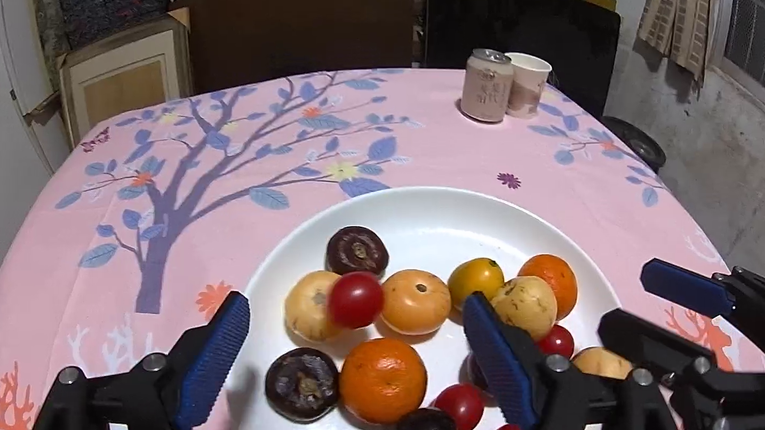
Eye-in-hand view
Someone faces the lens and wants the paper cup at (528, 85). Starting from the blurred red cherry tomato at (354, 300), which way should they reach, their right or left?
left
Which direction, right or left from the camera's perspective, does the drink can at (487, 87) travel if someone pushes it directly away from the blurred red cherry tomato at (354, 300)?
right
